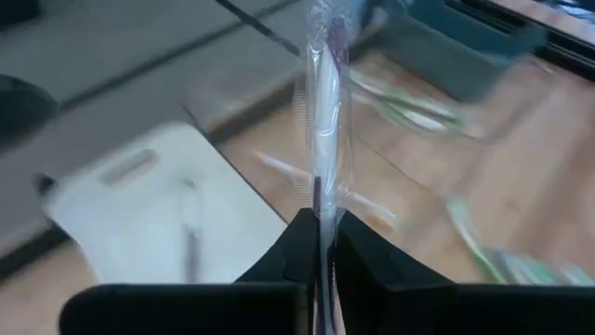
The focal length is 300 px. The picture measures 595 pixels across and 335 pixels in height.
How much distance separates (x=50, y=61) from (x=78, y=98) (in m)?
0.42

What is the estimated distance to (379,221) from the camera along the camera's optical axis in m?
0.34

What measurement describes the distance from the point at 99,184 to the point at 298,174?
20.8cm

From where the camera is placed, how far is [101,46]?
1.88m

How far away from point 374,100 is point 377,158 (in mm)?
109

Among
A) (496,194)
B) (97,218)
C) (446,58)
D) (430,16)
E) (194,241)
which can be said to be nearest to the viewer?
(97,218)

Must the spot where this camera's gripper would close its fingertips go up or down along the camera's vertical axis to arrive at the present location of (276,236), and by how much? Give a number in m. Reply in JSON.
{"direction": "down", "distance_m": 0.052}

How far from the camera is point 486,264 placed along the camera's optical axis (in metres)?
0.32

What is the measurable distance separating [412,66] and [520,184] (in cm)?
23.4

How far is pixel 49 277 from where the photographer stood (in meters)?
0.29

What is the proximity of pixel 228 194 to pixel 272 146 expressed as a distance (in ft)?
0.30

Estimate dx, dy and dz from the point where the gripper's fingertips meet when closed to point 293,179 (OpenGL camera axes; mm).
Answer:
(-17, 8, -257)

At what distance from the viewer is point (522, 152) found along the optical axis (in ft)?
1.33

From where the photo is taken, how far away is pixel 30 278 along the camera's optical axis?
0.29 m

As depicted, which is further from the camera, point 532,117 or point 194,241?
point 532,117

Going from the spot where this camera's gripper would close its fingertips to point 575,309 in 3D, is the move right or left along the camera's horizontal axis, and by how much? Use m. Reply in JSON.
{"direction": "right", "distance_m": 0.022}

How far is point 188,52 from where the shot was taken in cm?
185.8

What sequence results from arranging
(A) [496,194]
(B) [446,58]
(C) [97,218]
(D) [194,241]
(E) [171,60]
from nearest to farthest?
(C) [97,218], (D) [194,241], (A) [496,194], (B) [446,58], (E) [171,60]

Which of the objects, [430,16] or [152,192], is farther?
[430,16]

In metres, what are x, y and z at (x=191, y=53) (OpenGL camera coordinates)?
(-0.664, 0.722, -1.854)

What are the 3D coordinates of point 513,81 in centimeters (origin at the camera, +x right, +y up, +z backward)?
(35.2, 14.6, -48.9)

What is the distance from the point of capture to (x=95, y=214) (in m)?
0.27

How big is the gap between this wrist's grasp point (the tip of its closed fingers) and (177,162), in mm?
245

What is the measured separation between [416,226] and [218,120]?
279 mm

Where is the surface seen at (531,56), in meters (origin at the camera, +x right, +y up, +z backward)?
(0.413, 0.203, -0.530)

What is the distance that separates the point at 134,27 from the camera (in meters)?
2.00

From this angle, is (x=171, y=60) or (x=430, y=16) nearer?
(x=430, y=16)
